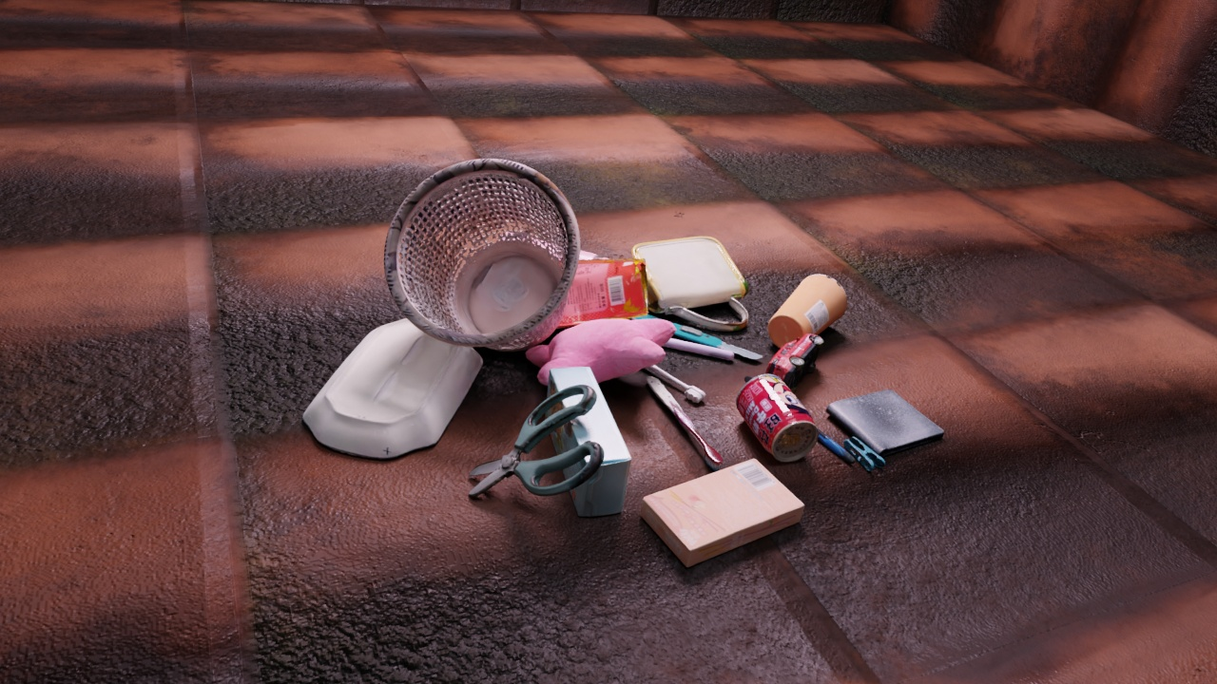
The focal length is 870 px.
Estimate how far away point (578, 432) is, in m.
0.927
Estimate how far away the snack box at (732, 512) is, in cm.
91.8
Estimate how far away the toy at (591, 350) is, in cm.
110.1
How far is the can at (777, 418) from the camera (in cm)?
103.5
